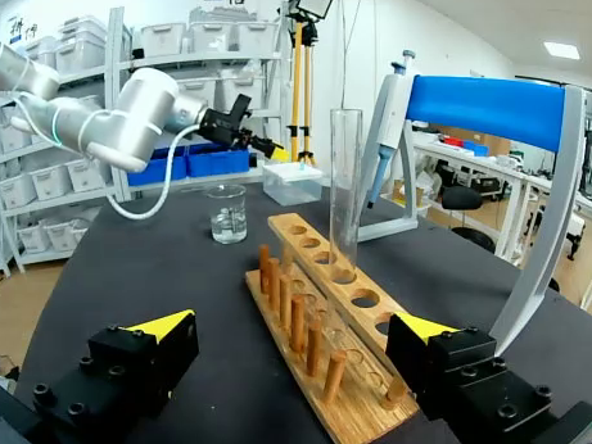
Q1. Next: depth of pixel (306,118) minus depth of pixel (108,313). In m, please.
A1. 1.79

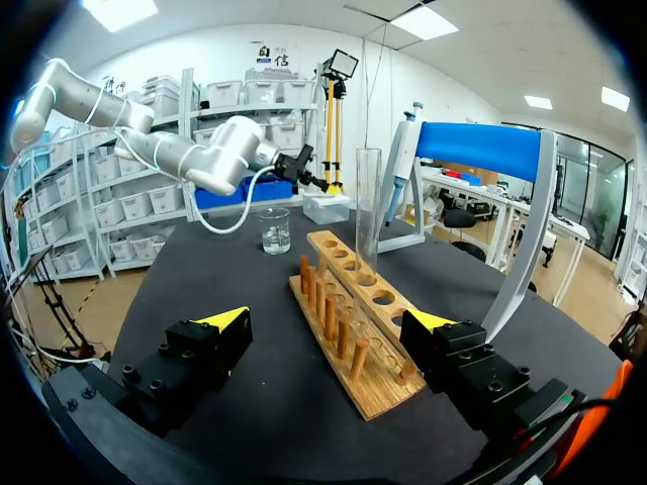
Q2. Next: depth of pixel (362,93) minus depth of pixel (322,355). In m, please.
A2. 2.02

